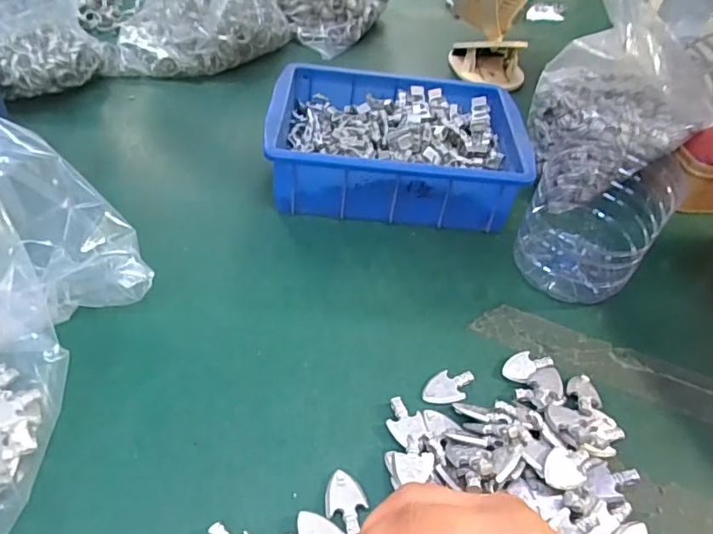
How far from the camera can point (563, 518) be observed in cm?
30.3

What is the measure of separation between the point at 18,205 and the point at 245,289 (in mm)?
189

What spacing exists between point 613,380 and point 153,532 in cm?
33.4

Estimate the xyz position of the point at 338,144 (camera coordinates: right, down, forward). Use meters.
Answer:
(-0.017, -0.117, 0.501)

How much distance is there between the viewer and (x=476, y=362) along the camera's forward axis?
399 mm

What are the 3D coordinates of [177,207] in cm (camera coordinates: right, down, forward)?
(-17.0, -5.7, 49.8)

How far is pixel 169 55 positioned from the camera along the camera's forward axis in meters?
0.648

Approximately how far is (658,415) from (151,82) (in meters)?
0.644

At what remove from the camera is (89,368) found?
1.186 feet

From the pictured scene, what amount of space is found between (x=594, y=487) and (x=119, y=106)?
23.93 inches

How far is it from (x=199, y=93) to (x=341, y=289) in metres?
0.360

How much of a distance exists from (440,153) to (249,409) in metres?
0.285

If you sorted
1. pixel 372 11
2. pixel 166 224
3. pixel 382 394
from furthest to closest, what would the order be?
pixel 372 11 → pixel 166 224 → pixel 382 394

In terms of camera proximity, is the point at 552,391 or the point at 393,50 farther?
the point at 393,50

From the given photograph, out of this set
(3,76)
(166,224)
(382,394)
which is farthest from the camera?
(3,76)

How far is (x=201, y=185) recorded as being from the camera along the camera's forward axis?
530 mm

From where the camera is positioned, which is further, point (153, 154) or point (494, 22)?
point (494, 22)

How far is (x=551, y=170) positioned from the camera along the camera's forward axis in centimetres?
55.0

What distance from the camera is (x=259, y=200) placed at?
514mm

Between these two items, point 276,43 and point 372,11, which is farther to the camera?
point 372,11

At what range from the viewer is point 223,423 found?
348 millimetres

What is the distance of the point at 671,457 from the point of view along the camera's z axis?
36.1cm

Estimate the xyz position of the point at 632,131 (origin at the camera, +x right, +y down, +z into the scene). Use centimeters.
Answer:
(27.4, -13.5, 52.2)
